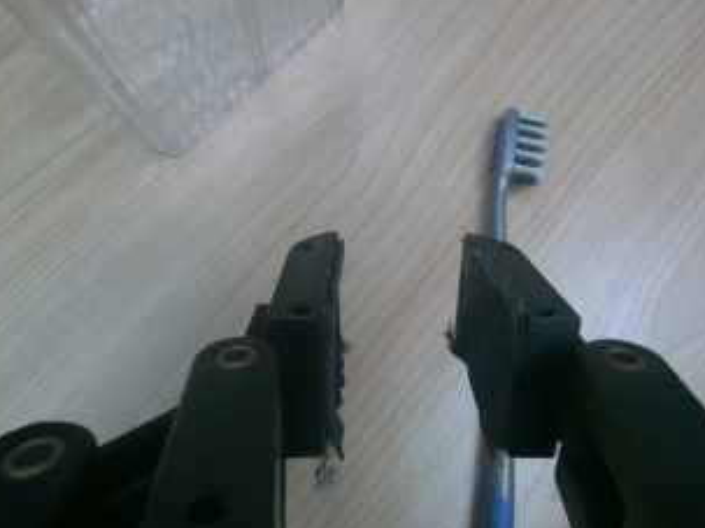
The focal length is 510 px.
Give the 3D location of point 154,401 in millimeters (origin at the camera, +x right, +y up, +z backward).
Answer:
(-67, -47, -171)

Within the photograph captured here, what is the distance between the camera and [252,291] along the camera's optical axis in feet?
0.59

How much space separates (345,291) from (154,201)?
0.08m

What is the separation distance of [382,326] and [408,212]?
0.04m

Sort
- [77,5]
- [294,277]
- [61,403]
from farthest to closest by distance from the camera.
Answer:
[61,403] → [77,5] → [294,277]

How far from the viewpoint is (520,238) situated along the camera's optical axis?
18.6cm

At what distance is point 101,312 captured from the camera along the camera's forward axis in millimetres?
178

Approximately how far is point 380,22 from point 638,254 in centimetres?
13.7

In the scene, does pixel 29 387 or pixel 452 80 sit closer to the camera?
pixel 29 387

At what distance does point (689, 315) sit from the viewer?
7.12 inches

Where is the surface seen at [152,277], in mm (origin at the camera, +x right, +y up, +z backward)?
(-72, -5, -181)

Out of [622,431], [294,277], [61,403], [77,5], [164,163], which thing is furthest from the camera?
[164,163]

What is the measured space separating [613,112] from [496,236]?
0.246 ft

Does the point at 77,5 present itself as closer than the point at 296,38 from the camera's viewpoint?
Yes

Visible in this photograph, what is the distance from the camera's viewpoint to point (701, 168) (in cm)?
19.4

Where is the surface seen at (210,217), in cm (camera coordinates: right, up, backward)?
(-5.2, 1.7, -18.7)

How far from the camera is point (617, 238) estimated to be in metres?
0.19

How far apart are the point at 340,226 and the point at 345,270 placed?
0.055 ft

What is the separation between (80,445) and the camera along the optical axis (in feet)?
0.19

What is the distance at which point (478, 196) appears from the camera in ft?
0.62

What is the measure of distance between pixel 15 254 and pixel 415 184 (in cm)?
14.9

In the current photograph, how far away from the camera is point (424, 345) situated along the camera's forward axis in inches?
6.96

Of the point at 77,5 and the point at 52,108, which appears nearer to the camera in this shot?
the point at 77,5
